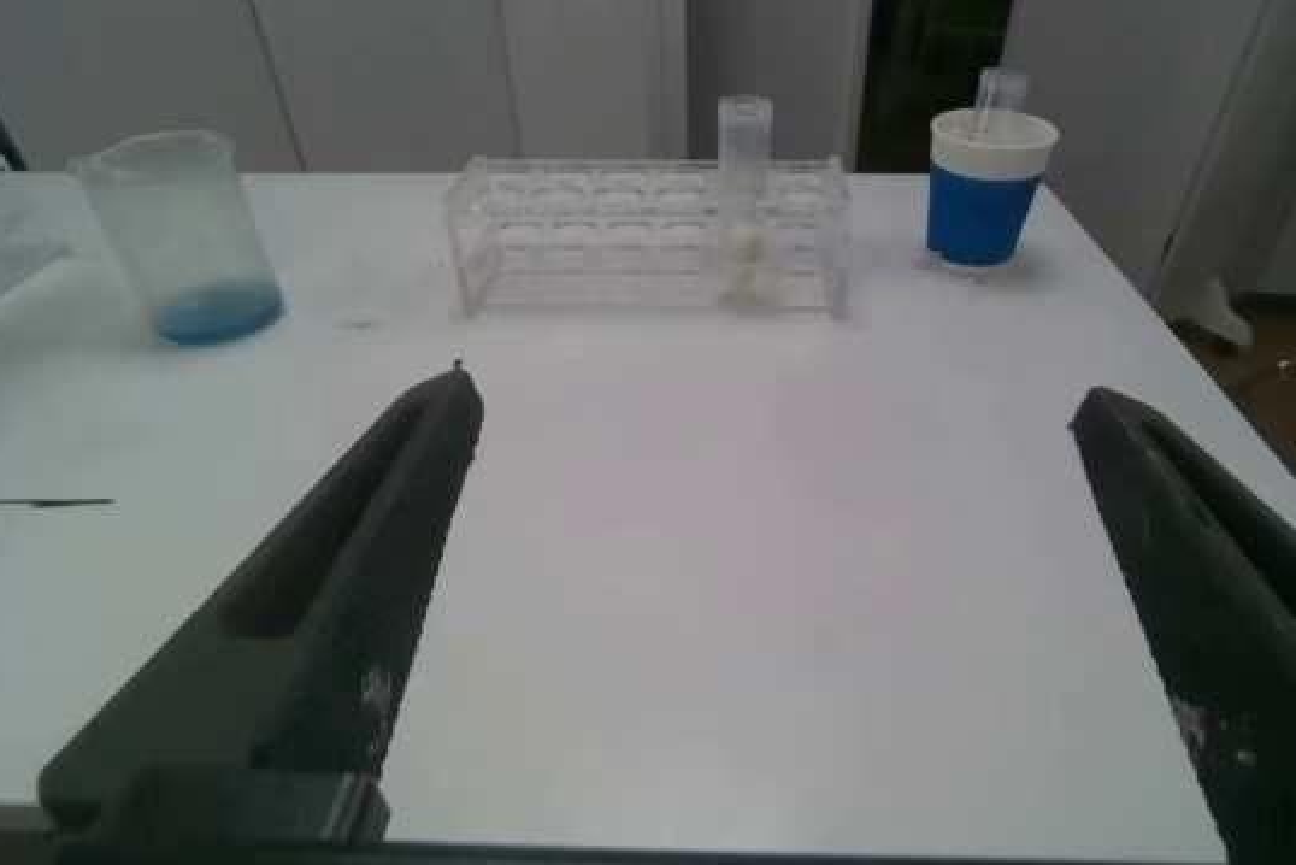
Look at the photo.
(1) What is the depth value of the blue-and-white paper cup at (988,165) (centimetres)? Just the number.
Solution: 47.6
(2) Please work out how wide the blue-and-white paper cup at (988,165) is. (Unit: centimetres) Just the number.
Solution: 6.2
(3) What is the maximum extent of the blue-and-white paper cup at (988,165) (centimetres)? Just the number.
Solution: 9.5
